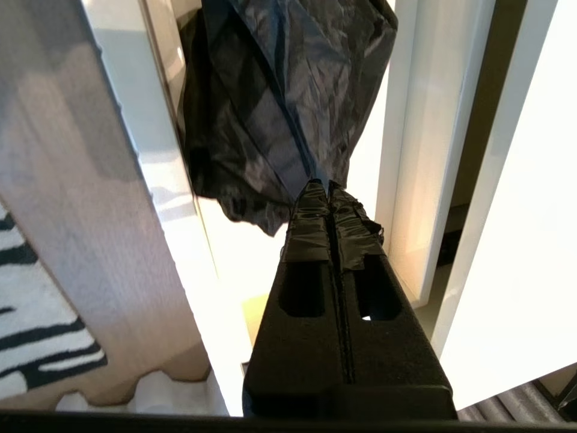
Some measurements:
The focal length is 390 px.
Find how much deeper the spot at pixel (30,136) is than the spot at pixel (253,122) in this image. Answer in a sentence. The distance from the camera to the spot at pixel (30,136) exceeds that to the spot at pixel (253,122) by 32.1 cm.
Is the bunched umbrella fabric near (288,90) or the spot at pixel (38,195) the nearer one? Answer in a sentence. The bunched umbrella fabric near (288,90) and the spot at pixel (38,195) differ in depth, and the closer of them is the bunched umbrella fabric near (288,90).
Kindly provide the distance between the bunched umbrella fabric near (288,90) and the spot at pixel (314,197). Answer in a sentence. In the real scene, the bunched umbrella fabric near (288,90) and the spot at pixel (314,197) are separated by 7.1 cm, point to point.
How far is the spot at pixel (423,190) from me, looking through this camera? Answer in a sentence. From the viewpoint of this photo, the spot at pixel (423,190) is 33.9 cm away.
